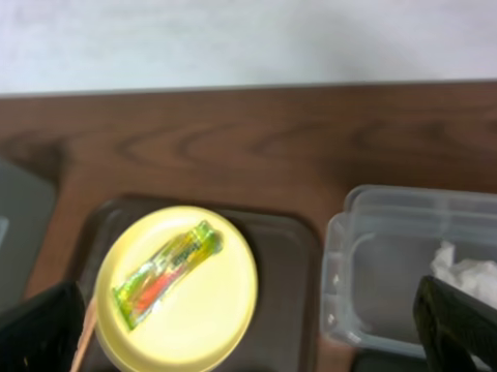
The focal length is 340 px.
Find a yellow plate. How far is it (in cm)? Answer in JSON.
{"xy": [186, 337], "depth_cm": 36.6}
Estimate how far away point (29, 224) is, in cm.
42.8
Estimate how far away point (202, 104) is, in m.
0.50
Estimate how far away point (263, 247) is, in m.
0.40
